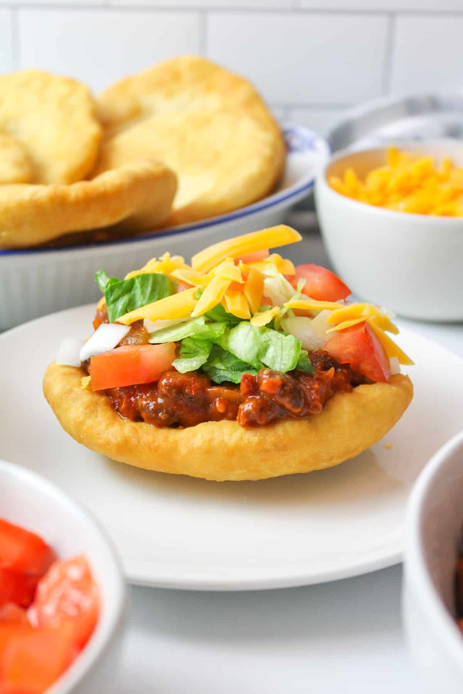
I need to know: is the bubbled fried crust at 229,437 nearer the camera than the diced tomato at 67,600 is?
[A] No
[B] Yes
[A]
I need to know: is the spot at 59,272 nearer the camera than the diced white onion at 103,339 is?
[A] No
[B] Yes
[A]
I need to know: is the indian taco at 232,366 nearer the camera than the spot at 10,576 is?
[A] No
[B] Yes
[A]
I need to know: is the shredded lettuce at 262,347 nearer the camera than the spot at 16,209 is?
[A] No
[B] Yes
[B]
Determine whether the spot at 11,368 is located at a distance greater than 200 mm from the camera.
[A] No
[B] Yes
[B]
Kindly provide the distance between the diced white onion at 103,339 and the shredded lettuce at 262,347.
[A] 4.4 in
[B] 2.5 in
[B]
